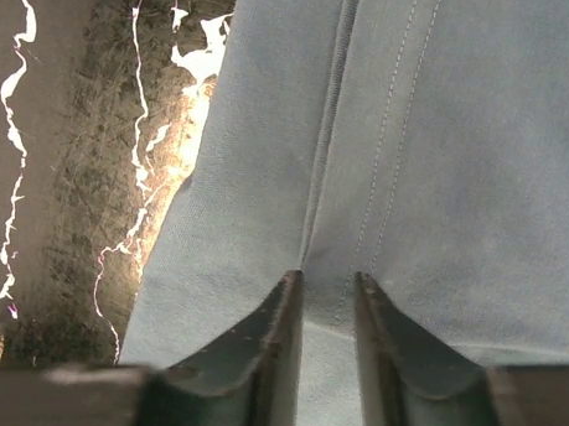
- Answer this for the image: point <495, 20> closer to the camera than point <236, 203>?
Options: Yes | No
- Yes
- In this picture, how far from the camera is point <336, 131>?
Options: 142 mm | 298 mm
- 142 mm
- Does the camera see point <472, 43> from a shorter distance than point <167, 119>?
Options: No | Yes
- Yes
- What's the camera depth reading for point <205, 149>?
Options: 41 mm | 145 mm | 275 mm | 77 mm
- 145 mm
